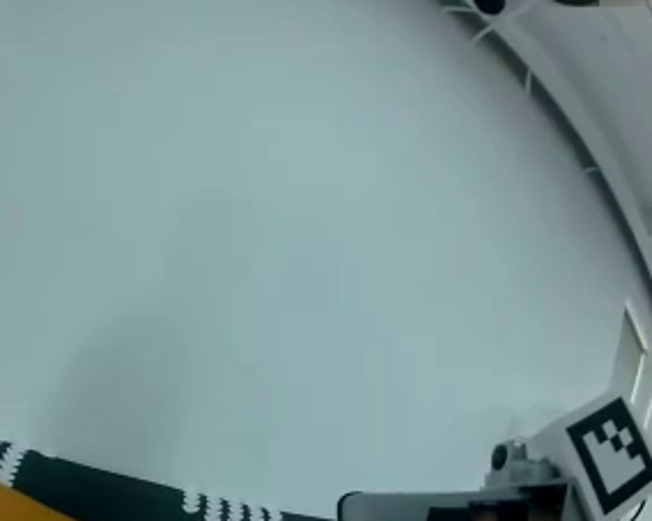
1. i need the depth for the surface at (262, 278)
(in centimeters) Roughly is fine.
About 90 centimeters.
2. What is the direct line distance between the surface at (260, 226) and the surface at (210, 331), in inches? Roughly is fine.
I'd say 12 inches.
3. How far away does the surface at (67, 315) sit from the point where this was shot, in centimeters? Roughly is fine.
Roughly 64 centimeters from the viewpoint.
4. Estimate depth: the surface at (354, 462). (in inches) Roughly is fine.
39 inches, roughly.
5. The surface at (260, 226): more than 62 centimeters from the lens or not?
yes
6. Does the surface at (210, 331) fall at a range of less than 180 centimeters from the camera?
yes
